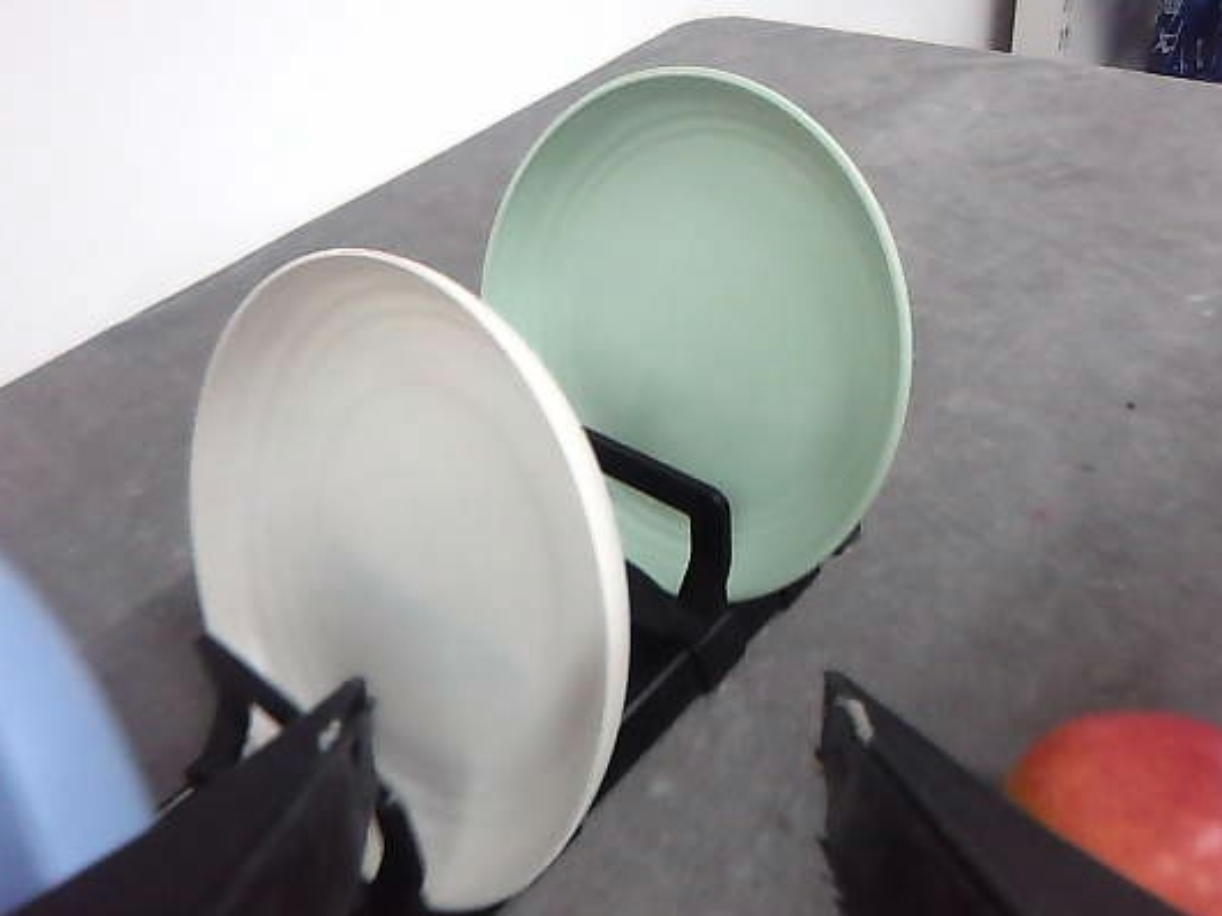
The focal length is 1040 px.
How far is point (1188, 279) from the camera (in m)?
0.569
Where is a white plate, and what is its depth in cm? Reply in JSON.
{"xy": [406, 530], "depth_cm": 34.5}
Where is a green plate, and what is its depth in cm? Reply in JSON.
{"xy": [691, 254], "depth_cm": 41.5}
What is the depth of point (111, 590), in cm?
48.4
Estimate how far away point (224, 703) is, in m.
0.360
